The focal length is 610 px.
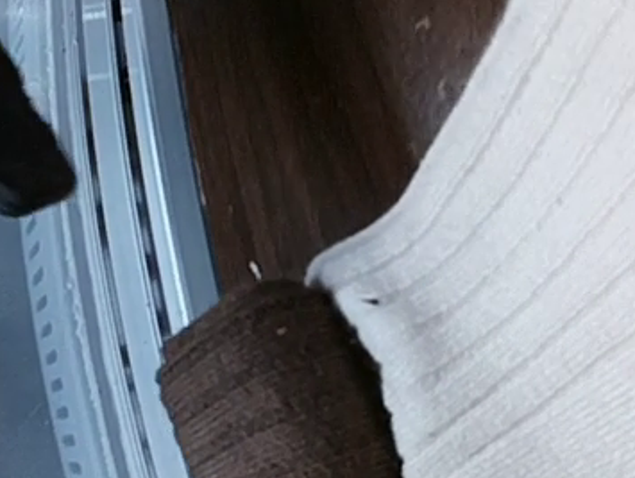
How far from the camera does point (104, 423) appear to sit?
7.28 inches

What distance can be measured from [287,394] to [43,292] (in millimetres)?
178

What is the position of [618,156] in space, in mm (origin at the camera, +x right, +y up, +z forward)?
(34, 10, 64)

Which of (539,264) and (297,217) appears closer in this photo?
(539,264)

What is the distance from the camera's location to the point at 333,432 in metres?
0.08

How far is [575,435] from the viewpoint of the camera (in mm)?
65

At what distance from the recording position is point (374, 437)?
0.260 feet

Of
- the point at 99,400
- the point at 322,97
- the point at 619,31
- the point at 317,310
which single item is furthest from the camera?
the point at 99,400

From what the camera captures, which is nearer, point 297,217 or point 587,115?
point 587,115

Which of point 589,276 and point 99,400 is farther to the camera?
point 99,400

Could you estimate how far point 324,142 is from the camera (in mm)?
108

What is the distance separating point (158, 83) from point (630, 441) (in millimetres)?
139

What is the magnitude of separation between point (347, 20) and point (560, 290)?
61 mm

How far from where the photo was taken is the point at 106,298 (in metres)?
0.18

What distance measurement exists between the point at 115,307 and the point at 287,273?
8.2cm

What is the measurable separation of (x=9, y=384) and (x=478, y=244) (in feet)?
0.94

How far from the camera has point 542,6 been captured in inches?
2.78

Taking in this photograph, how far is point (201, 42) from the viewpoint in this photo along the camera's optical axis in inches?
5.45

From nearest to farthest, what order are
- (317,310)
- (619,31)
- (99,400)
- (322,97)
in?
(619,31)
(317,310)
(322,97)
(99,400)

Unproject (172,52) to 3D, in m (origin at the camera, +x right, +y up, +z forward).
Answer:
(-0.038, 0.049, 0.152)

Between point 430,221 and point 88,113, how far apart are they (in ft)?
0.49

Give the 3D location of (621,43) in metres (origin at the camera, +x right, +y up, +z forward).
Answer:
(0.035, 0.023, 0.063)

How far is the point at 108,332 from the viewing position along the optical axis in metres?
0.18
